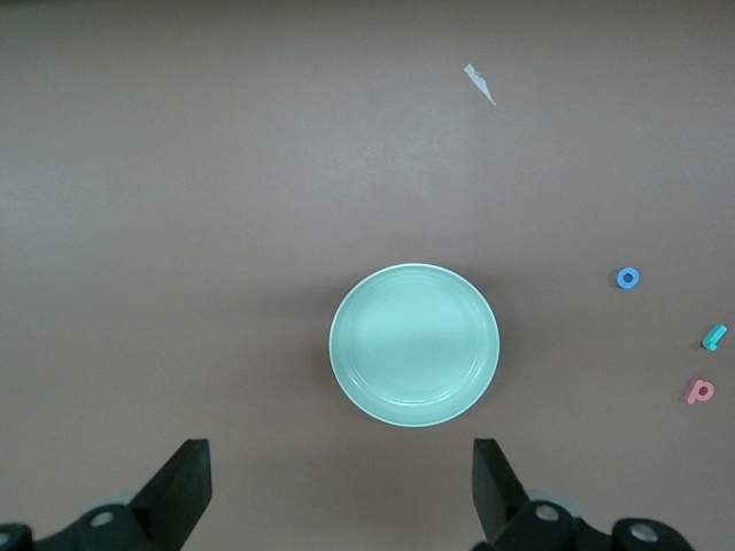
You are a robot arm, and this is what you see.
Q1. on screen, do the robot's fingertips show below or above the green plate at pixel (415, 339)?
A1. below

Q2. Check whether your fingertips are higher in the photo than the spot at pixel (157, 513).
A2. yes

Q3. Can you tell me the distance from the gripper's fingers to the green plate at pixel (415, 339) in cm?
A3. 38.2 centimeters

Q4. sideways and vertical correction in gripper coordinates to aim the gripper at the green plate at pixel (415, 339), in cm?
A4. right by 6.3 centimeters and down by 4.2 centimeters

